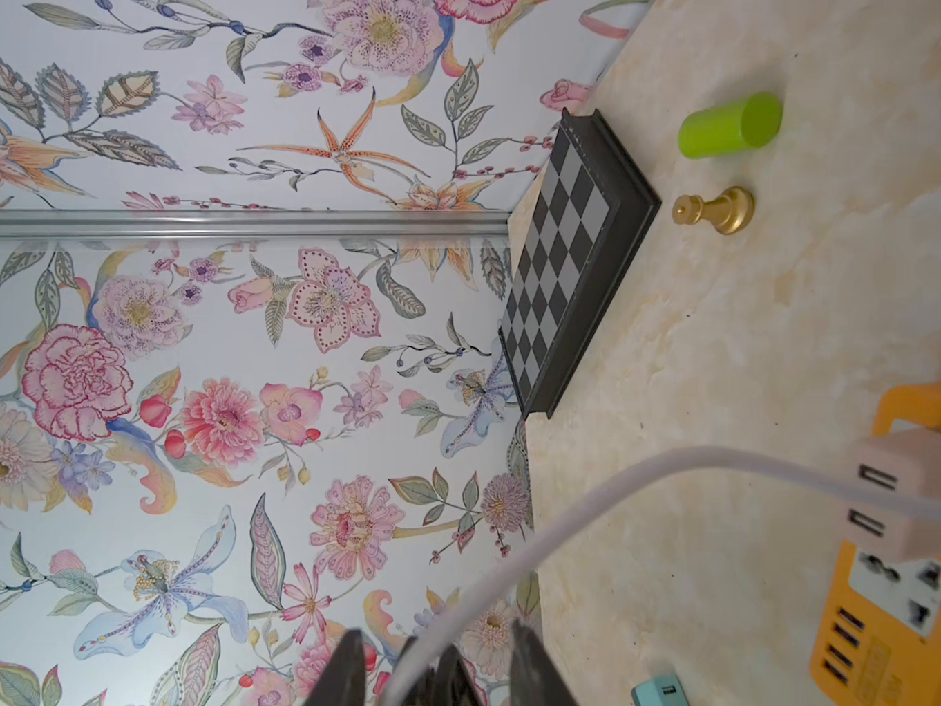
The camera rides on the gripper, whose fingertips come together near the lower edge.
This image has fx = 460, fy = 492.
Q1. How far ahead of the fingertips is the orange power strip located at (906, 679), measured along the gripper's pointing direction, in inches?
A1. The forward offset of the orange power strip located at (906, 679) from the gripper's fingertips along the approach axis is 2.8 inches.

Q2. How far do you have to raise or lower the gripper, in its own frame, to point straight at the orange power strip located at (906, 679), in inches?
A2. The TCP, moving up or down in the gripper's frame to center on the orange power strip located at (906, 679), needs to go 4.4 inches down.

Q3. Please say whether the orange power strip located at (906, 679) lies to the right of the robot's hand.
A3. yes

